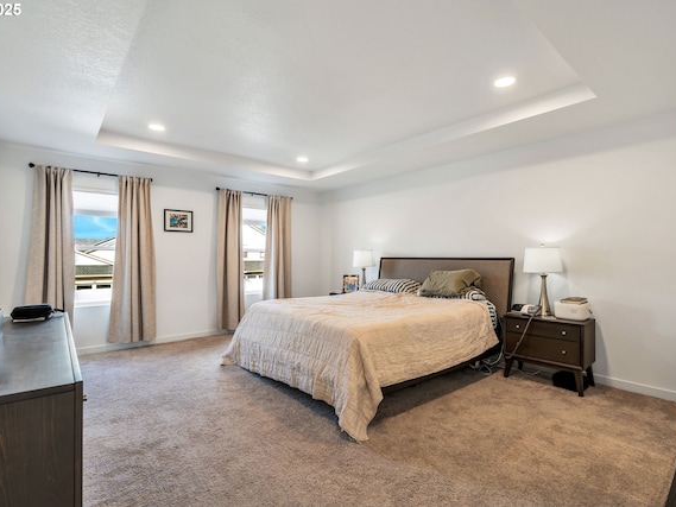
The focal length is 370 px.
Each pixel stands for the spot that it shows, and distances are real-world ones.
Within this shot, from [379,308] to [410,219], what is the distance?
1.90m

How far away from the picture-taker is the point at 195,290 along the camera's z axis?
535 centimetres

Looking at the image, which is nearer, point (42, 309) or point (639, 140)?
point (42, 309)

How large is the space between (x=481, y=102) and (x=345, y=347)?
2.43 metres

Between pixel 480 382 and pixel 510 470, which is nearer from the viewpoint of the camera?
pixel 510 470

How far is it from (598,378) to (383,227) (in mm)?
3218

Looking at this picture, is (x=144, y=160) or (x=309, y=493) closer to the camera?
(x=309, y=493)

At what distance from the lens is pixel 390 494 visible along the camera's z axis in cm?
181

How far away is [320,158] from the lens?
5.07 m

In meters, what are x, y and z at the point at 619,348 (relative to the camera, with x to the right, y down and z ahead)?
(2.52, 0.85, 3.21)

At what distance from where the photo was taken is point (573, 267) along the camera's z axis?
3502 mm

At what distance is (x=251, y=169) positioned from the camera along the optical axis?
5.21m

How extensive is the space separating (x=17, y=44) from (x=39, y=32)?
23cm

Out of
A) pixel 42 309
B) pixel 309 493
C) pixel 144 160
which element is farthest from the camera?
pixel 144 160

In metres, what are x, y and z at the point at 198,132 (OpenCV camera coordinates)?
(-1.53, -1.34, 4.08)

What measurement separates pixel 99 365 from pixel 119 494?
2.66m

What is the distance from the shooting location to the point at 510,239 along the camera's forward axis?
4.02m

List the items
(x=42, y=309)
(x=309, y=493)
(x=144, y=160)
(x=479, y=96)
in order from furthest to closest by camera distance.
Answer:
(x=144, y=160) > (x=479, y=96) > (x=42, y=309) > (x=309, y=493)

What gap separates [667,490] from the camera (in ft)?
5.91

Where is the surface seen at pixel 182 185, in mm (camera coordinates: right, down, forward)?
(-2198, -960, 5245)

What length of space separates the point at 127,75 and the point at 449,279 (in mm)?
3498

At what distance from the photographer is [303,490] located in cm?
185

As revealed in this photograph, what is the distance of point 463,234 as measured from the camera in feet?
14.7
